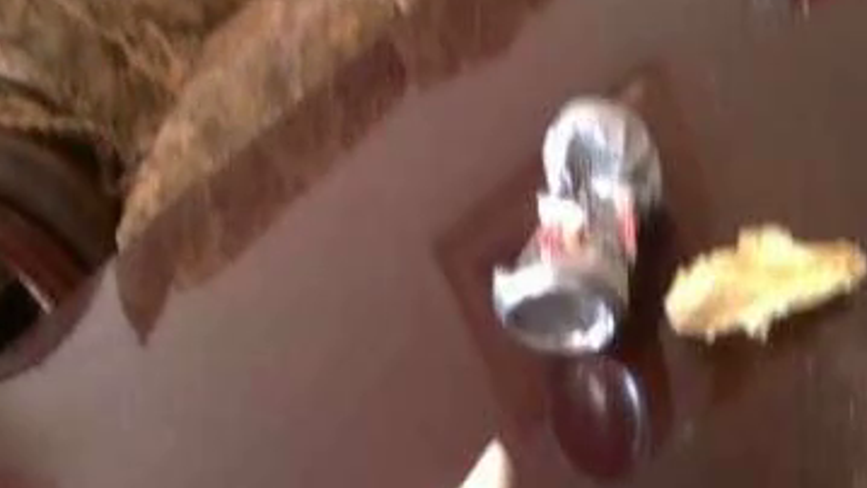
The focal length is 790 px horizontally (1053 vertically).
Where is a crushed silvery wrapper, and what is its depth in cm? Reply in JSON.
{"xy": [580, 223], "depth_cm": 34.3}
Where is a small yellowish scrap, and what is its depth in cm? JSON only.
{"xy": [764, 286], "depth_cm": 30.4}
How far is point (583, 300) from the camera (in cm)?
33.1
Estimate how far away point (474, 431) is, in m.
0.351
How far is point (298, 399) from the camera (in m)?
0.452
